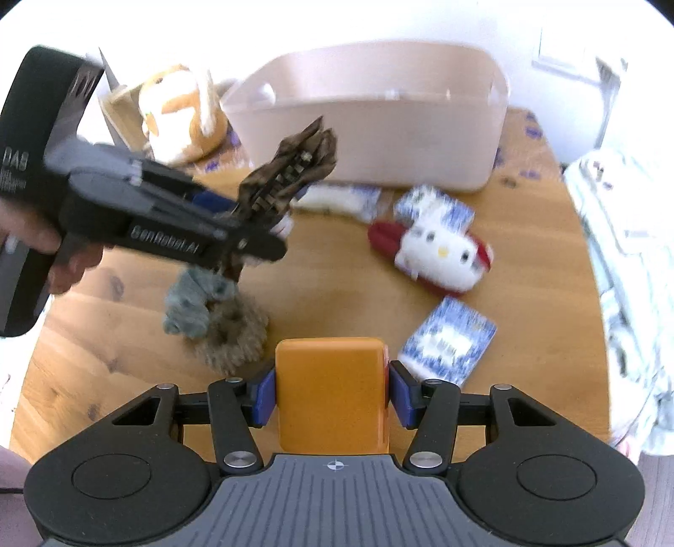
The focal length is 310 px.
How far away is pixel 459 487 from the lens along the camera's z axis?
4.8 cm

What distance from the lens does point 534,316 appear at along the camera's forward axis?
22.3 centimetres

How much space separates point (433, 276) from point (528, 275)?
9.9cm

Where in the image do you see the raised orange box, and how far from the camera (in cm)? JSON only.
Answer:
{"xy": [331, 387], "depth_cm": 11.2}

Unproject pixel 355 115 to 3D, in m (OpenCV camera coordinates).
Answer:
(0.021, -0.157, 0.245)

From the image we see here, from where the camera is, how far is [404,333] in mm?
243

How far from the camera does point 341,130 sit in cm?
26.5

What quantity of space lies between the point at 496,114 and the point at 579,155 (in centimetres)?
36.0

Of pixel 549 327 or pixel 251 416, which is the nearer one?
pixel 251 416

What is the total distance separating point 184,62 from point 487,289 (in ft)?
1.652

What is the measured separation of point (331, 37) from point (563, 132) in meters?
0.406

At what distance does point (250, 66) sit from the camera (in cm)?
43.4

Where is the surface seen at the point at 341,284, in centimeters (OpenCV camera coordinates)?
(0.9, -0.9, 28.0)

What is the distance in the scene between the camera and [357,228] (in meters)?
0.310

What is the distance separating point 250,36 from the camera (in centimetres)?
38.0

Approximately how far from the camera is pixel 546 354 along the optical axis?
205mm

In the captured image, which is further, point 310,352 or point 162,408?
point 310,352

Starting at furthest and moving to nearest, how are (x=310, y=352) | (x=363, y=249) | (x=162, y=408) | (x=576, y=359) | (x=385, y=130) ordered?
1. (x=363, y=249)
2. (x=385, y=130)
3. (x=576, y=359)
4. (x=310, y=352)
5. (x=162, y=408)
